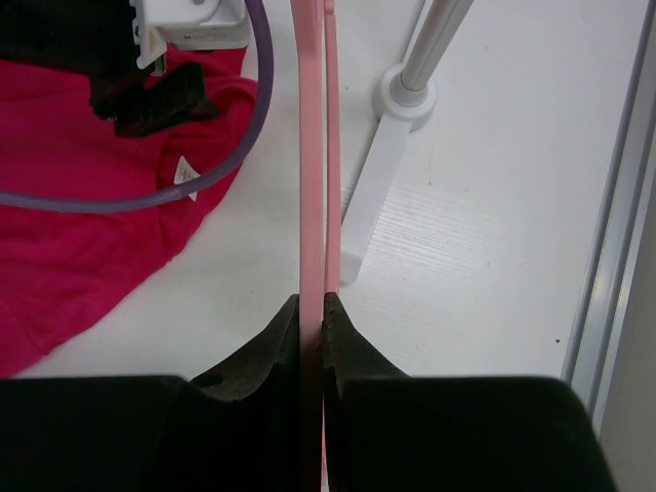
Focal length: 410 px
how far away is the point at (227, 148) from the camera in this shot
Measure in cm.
36.9 cm

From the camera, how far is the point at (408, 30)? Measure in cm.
41.4 cm

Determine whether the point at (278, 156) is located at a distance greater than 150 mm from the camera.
yes

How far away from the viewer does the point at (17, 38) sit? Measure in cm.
19.3 cm

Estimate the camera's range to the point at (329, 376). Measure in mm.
77 mm

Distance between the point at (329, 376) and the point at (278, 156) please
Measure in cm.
33.4 cm

